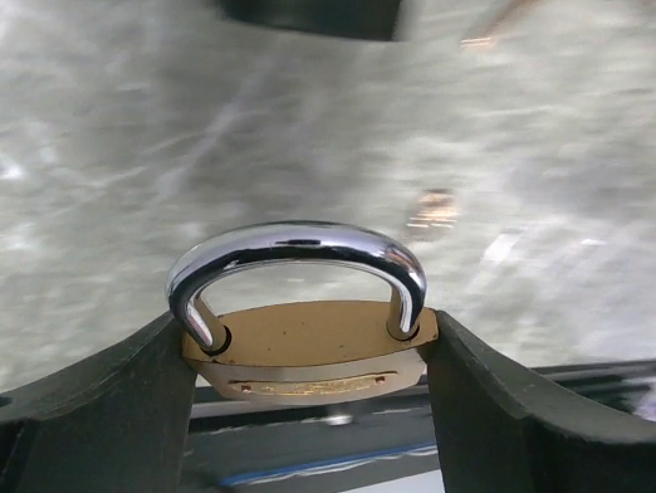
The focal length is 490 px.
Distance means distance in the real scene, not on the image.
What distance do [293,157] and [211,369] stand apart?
0.10 metres

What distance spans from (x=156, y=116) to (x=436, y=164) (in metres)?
0.12

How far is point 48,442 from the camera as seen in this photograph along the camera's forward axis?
6.6 cm

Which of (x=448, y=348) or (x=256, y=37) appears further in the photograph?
(x=256, y=37)

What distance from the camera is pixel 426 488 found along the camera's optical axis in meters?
0.53

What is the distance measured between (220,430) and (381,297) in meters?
0.13

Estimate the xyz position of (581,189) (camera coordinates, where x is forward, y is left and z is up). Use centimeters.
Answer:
(28.4, -14.8, 3.3)

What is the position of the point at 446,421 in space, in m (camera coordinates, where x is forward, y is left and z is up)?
(0.113, -0.028, -0.041)

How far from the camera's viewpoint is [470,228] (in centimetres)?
26.8

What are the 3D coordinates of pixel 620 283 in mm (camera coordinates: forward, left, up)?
(389, -236, -30)

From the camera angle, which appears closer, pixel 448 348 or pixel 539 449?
pixel 539 449

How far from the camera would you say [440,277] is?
0.29 m

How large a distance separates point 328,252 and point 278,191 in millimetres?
117

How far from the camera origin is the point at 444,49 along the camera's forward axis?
19.0cm

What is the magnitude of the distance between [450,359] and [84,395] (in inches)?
2.92

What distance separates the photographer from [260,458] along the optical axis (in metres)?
0.34

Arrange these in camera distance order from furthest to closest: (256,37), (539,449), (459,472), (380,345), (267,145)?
(267,145) → (256,37) → (380,345) → (459,472) → (539,449)

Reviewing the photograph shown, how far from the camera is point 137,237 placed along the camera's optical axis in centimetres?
19.2

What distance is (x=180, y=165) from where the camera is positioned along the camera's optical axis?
17.9 centimetres

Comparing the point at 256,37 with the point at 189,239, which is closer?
the point at 256,37

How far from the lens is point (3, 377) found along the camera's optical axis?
0.21 m

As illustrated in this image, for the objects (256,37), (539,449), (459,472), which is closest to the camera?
(539,449)

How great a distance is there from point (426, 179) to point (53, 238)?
6.19 inches
